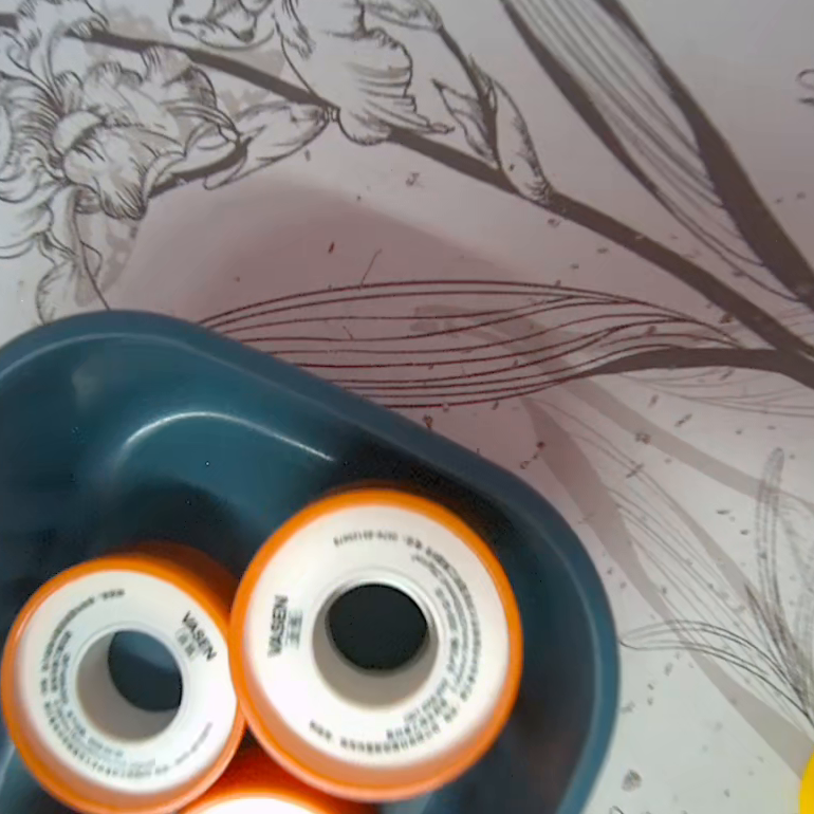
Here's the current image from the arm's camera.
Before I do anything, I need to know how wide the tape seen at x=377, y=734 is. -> That'd be about 70 mm.
